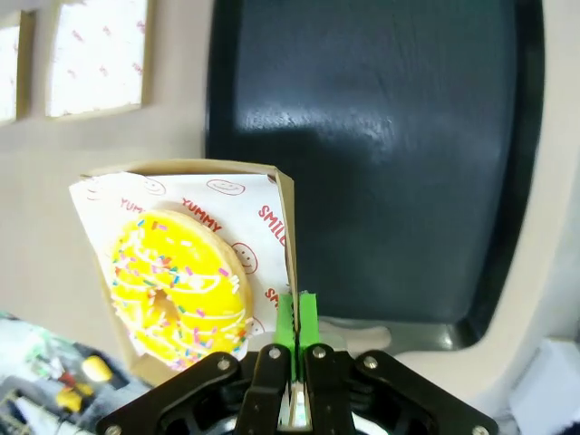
Operator: Which object, the spot at pixel (534, 69) or the yellow sprinkled donut at (176, 277), has more distance to the camera?
[A] the spot at pixel (534, 69)
[B] the yellow sprinkled donut at (176, 277)
Robot: [A] the spot at pixel (534, 69)
Operator: Estimate the distance from the camera to the cardboard box at (208, 176).
[A] 32 mm
[B] 137 mm
[C] 52 mm
[D] 85 mm
Robot: [B] 137 mm
Operator: The spot at pixel (410, 314): how much farther than the spot at pixel (439, 89)?
[A] 73 mm
[B] 38 mm
Robot: [A] 73 mm
Operator: Distance of the spot at pixel (468, 172) from camera < 500 mm?
[A] Yes
[B] No
Robot: [A] Yes
Operator: What is the distance between the camera and the spot at pixel (83, 387)?
[A] 299 mm
[B] 650 mm
[C] 3079 mm
[D] 1414 mm
Robot: [B] 650 mm
